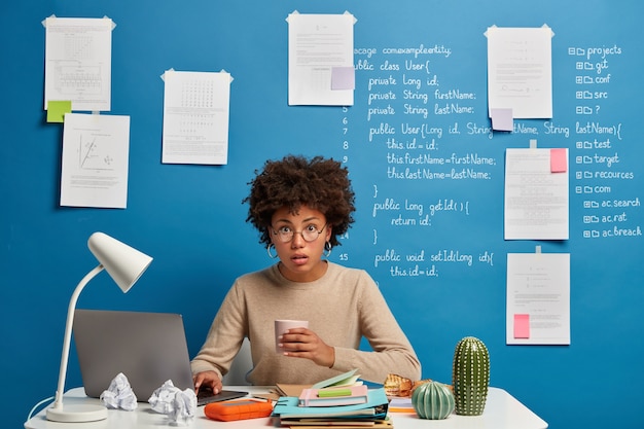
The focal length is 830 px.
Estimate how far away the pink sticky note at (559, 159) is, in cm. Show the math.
Opposite edges: (558, 148), (558, 173)
Physical span ≈ 9.9 cm
Apparent span = 173 - 148 = 25 px
Depth = focal length * physical span / apparent span = 830 * 9.9 / 25 = 328.7 cm
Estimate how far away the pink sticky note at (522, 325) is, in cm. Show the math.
Opposite edges: (521, 313), (521, 339)
Physical span ≈ 10.1 cm
Apparent span = 339 - 313 = 26 px
Depth = focal length * physical span / apparent span = 830 * 10.1 / 26 = 322.4 cm
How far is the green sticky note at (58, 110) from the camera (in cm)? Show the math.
Opposite edges: (46, 111), (71, 111)
Physical span ≈ 10.0 cm
Apparent span = 71 - 46 = 25 px
Depth = focal length * physical span / apparent span = 830 * 10.0 / 25 = 332.0 cm
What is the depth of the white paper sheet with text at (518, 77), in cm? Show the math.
Opposite edges: (518, 27), (518, 119)
Physical span ≈ 36.8 cm
Apparent span = 119 - 27 = 92 px
Depth = focal length * physical span / apparent span = 830 * 36.8 / 92 = 332.0 cm
